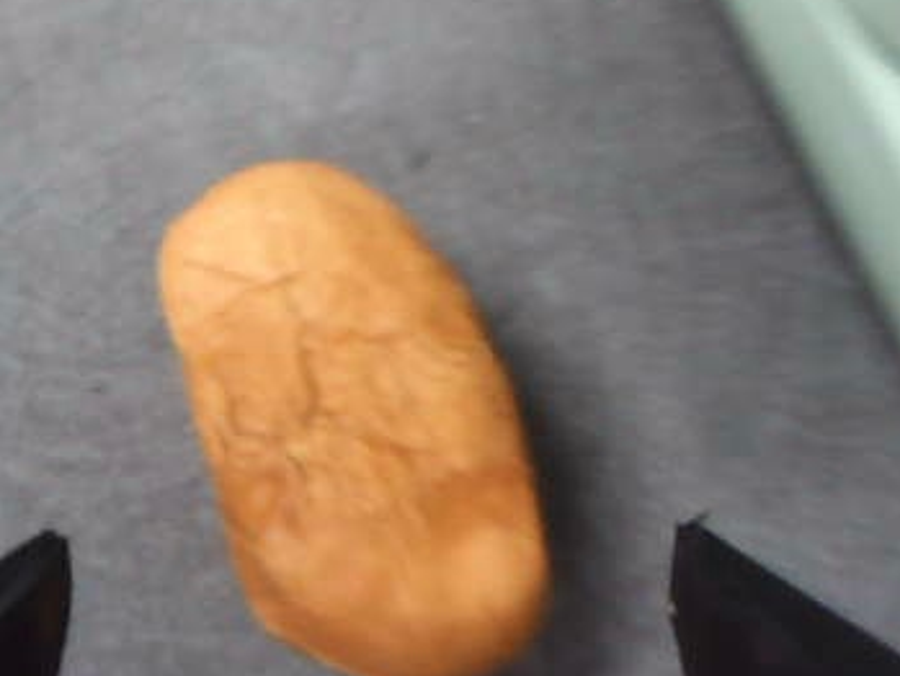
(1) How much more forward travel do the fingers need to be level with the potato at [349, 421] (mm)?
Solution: 52 mm
